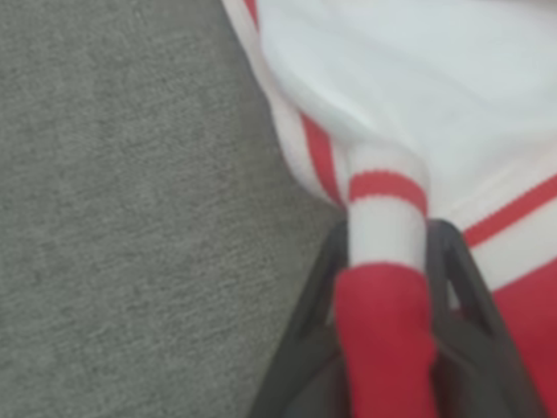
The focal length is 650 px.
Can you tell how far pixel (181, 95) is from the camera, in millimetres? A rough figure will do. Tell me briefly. Pixel (181, 95) lies at roughly 143 millimeters from the camera.
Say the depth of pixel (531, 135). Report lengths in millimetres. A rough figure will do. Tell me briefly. Relative to the camera, pixel (531, 135) sits at a depth of 111 millimeters.
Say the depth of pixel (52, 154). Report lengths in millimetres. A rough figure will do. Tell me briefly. Pixel (52, 154) has a depth from the camera of 144 millimeters.
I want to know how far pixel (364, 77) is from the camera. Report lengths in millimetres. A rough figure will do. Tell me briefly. The distance between the lens and pixel (364, 77) is 116 millimeters.
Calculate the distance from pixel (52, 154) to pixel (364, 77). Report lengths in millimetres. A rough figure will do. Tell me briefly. The segment joining pixel (52, 154) and pixel (364, 77) has a length of 68 millimeters.
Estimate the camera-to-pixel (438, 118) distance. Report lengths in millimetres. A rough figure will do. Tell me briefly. The camera sees pixel (438, 118) at a depth of 112 millimeters.
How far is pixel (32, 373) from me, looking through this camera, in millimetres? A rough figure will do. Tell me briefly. Pixel (32, 373) appears at a camera distance of 129 millimeters.
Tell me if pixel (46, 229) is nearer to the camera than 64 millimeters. No
